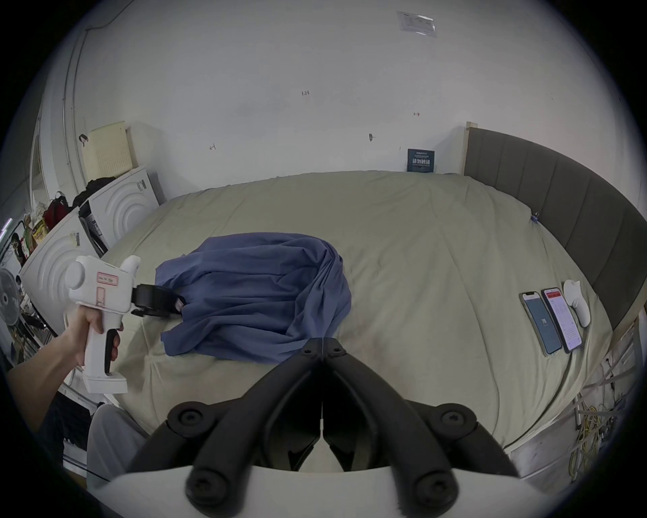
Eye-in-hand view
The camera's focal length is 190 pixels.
Prompt: Please identify which of pixel (394, 287) and pixel (358, 326) is nearest the camera.
[A] pixel (394, 287)
[B] pixel (358, 326)
Response: B

Prompt: Work out how far pixel (449, 258) is from the camera's viewpoint.
[A] 34 cm
[B] 68 cm
Response: A

Prompt: Could you check which is nearer to the camera, pixel (388, 120) or pixel (203, 266)?
[A] pixel (388, 120)
[B] pixel (203, 266)
Response: B

